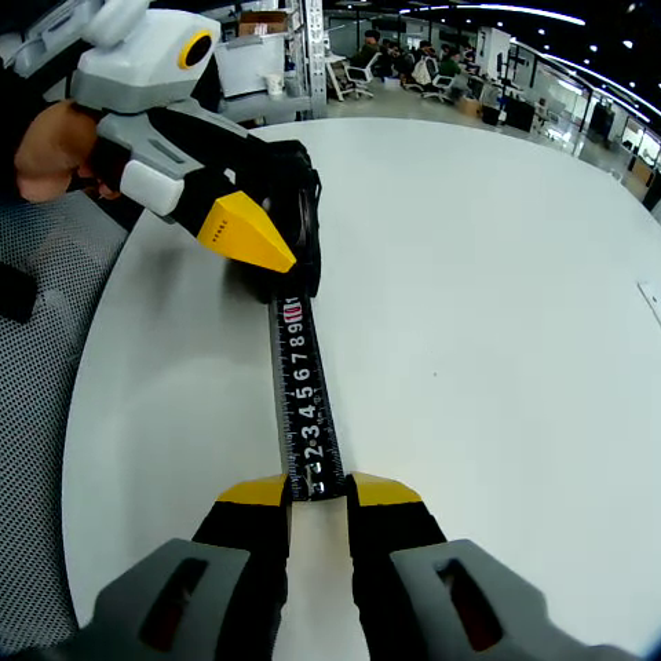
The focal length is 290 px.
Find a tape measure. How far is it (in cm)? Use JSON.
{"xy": [310, 450], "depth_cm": 12.0}
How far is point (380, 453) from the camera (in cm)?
13.1
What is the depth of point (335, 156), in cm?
30.6
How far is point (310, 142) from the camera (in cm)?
33.9
